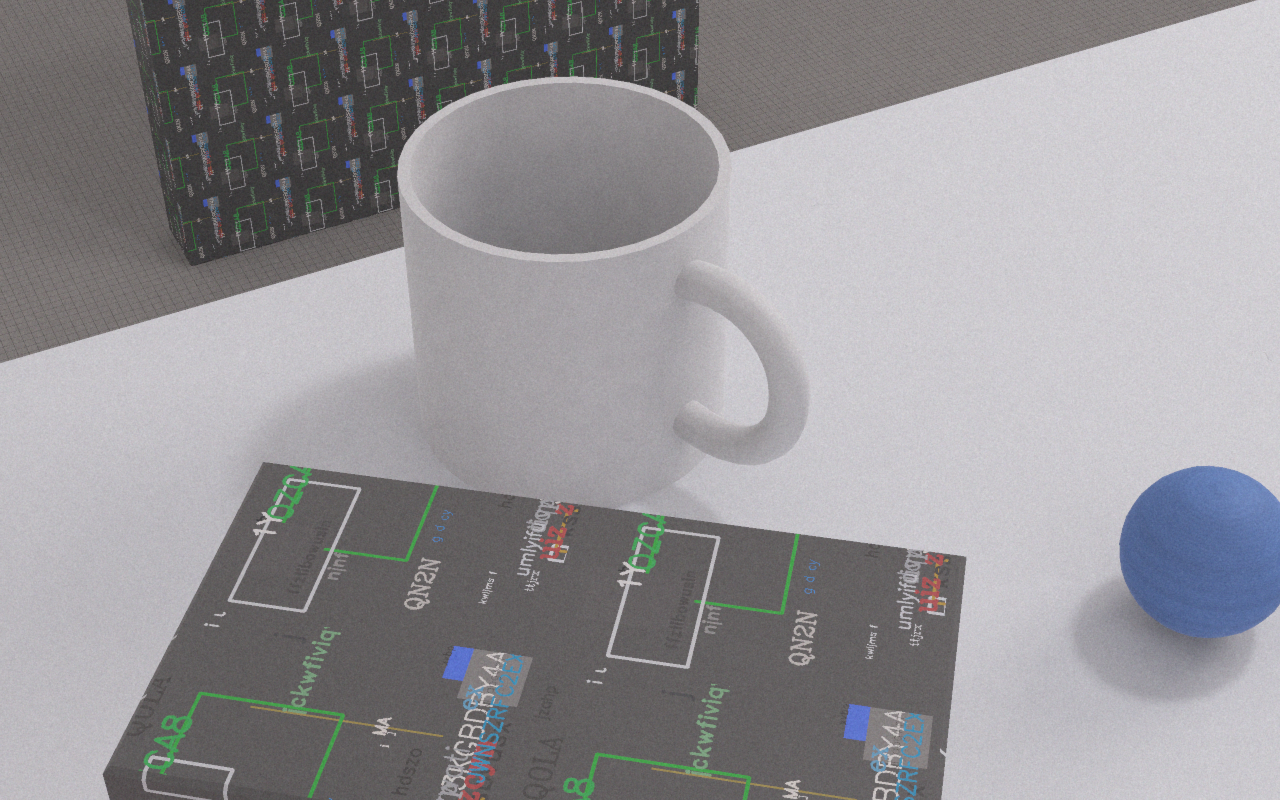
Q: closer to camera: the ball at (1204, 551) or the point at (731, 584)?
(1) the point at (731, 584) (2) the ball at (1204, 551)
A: 1
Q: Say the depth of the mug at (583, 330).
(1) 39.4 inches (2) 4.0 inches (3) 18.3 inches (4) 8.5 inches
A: 3
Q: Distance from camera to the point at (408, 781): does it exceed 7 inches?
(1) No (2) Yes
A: 2
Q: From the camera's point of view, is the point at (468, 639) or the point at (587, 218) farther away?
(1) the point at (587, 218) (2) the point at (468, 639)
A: 1
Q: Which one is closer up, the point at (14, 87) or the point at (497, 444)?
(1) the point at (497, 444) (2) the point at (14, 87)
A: 1
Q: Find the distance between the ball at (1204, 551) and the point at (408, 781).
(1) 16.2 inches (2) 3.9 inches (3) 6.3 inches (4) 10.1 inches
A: 4
